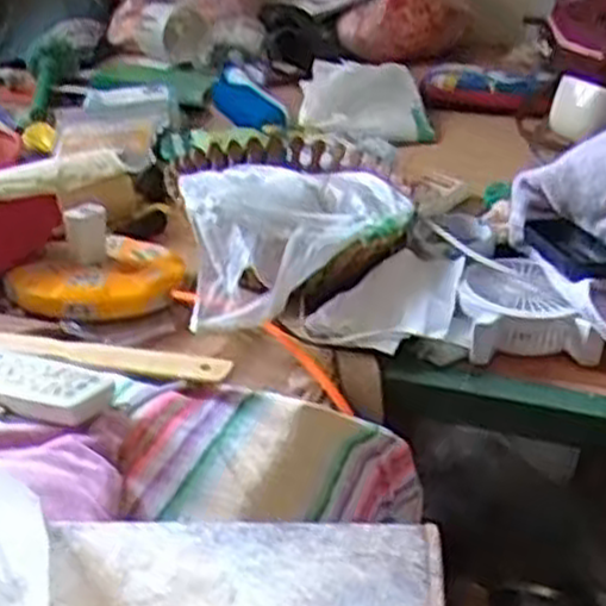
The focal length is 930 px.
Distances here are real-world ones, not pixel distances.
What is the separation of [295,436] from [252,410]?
38mm

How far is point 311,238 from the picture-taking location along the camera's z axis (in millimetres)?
862

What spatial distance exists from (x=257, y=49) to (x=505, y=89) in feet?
1.58

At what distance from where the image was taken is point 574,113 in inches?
54.42

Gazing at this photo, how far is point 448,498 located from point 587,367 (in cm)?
38.0

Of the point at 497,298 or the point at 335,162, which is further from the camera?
the point at 335,162

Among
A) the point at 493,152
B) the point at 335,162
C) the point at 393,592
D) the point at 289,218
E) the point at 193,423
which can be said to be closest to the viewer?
the point at 393,592

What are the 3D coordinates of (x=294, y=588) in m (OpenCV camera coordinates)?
(-0.004, 0.131, 0.423)

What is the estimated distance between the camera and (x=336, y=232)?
0.89 metres

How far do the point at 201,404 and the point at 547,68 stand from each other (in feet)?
3.20

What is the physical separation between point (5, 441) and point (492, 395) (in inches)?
16.05

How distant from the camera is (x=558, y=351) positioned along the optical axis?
83.6 centimetres

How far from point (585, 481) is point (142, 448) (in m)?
0.66

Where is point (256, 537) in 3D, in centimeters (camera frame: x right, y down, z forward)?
(-2.3, 11.6, 45.7)

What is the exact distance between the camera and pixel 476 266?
901mm

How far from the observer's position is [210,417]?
661 millimetres

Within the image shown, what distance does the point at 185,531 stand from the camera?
0.46 meters

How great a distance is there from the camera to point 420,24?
168.4 centimetres

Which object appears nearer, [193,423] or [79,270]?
[193,423]

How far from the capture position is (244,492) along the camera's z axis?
60.9 cm

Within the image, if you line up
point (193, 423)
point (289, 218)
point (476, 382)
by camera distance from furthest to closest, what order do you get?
point (289, 218) → point (476, 382) → point (193, 423)

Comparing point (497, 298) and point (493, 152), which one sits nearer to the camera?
point (497, 298)

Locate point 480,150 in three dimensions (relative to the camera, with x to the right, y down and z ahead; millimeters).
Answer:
(251, -215, 1337)
